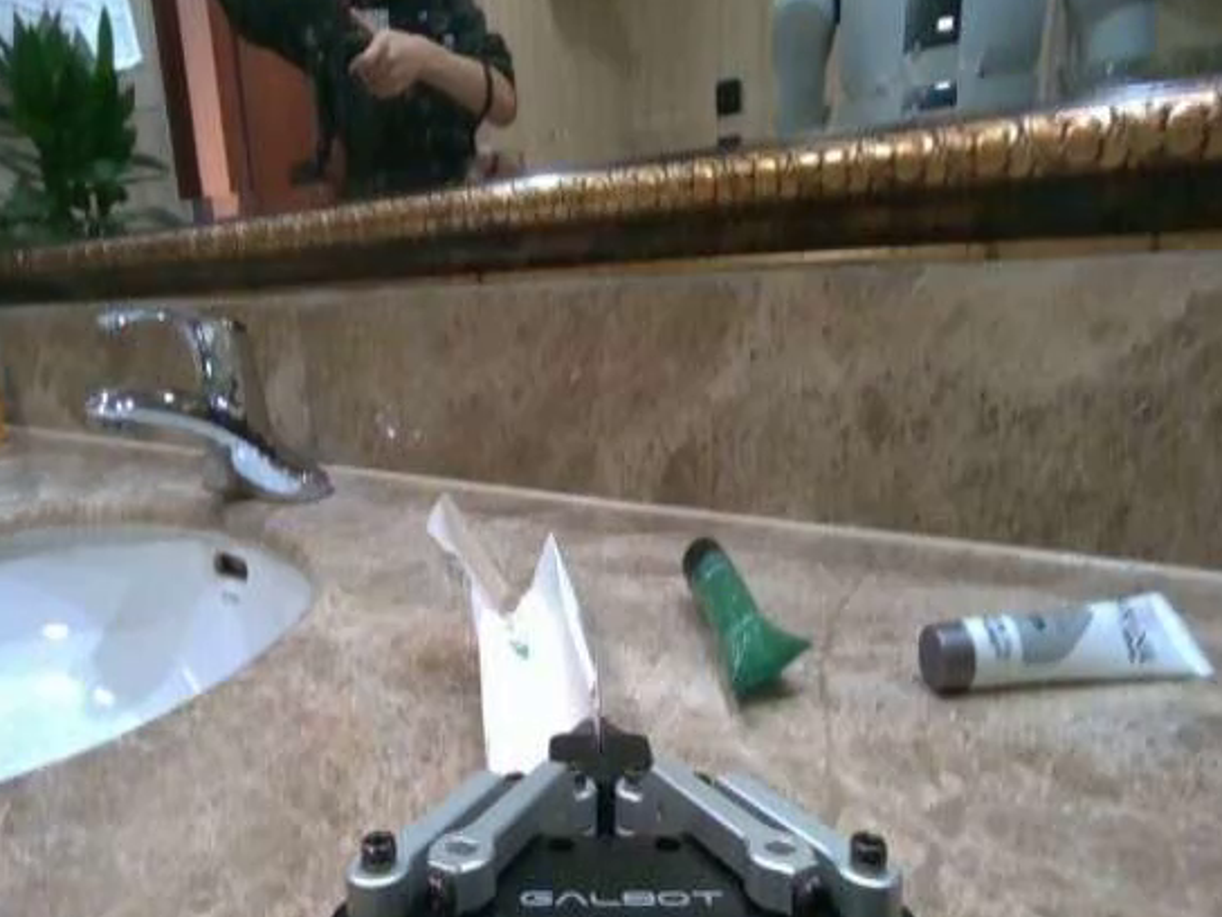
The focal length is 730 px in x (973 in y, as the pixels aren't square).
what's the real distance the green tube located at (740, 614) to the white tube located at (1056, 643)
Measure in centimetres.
A straight line from the green tube located at (740, 614) to the white tube located at (1056, 643) would be 12.7 centimetres long.

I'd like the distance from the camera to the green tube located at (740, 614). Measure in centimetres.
From the viewpoint of this photo, the green tube located at (740, 614) is 33.1 centimetres away.

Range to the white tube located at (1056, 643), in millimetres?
The camera is separated from the white tube located at (1056, 643) by 298 millimetres.

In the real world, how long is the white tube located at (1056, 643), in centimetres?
Judging from the image, the white tube located at (1056, 643) is about 11.7 centimetres long.

